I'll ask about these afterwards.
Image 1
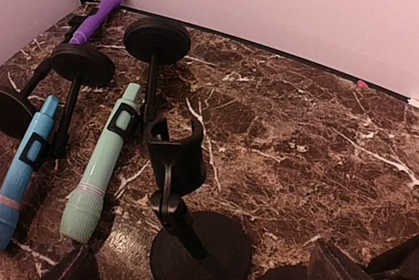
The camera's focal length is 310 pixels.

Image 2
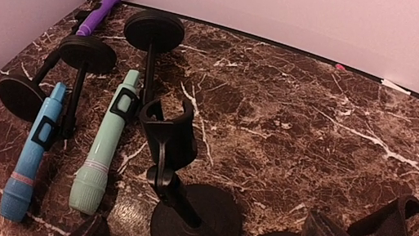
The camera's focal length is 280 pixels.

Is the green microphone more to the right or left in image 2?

Left

